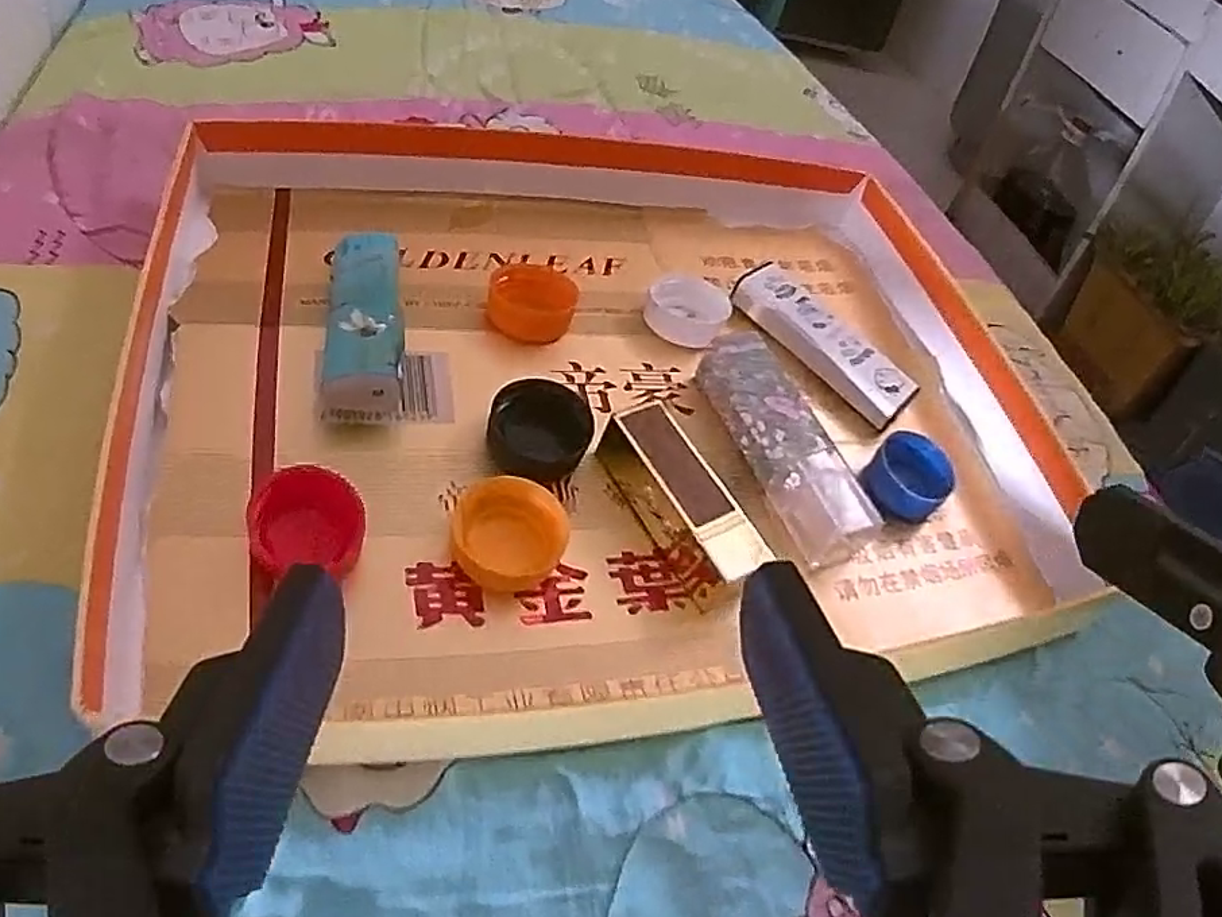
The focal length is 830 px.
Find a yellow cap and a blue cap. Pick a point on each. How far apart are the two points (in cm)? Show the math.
Yellow cap: at (507, 526), depth ≈ 21.9 cm
Blue cap: at (905, 478), depth ≈ 26.3 cm
Gap across the image ≈ 13.3 cm
Depth gap = 26.3 − 21.9 = 4.4 cm
Total distance = √(gap across the image² + depth gap²) = √(13.3² + 4.4²) = 14.0 cm
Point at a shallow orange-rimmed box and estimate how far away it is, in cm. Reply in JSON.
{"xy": [673, 660], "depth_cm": 20.7}
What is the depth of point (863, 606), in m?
0.229
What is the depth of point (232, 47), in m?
0.411
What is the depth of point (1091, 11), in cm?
112.4
